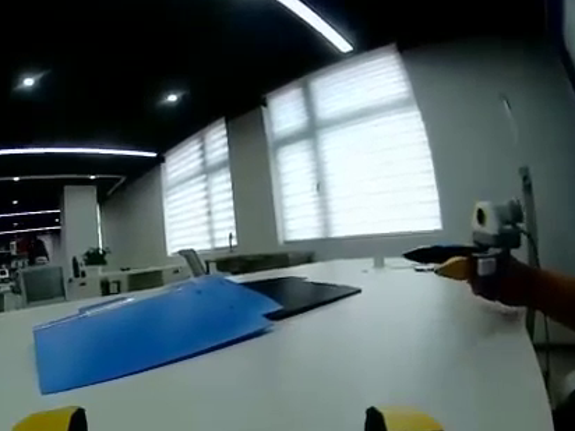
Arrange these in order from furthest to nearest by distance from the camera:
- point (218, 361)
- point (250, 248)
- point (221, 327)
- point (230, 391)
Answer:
1. point (250, 248)
2. point (221, 327)
3. point (218, 361)
4. point (230, 391)

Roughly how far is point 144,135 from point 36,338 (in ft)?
14.046

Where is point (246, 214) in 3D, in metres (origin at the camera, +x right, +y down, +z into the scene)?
(-0.487, -0.017, 3.491)

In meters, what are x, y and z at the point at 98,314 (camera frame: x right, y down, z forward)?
(-0.285, 0.143, 0.361)

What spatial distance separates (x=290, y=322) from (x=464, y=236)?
7.150 ft

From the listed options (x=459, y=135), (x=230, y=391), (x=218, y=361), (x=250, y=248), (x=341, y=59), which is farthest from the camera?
(x=250, y=248)

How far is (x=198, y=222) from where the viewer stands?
4083 mm

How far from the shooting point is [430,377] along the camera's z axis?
0.202 m

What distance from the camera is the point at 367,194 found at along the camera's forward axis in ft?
8.607

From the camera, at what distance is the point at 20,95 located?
2060 millimetres

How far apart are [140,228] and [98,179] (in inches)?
61.89

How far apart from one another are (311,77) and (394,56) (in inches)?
36.65

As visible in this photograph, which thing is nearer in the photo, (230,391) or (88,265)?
(230,391)

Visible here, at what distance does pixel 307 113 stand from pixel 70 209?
490.7 centimetres

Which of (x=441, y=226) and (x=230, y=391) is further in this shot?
(x=441, y=226)

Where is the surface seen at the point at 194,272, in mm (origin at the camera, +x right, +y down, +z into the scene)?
(-564, 344, 1708)

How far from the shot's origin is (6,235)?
13.282ft

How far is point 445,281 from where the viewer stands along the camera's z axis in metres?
0.695

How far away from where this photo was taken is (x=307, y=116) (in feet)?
9.814

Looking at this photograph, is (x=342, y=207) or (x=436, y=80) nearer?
(x=436, y=80)

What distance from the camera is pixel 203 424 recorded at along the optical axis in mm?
155

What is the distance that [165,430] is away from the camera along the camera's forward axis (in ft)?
0.473

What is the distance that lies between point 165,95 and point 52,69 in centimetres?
143.3
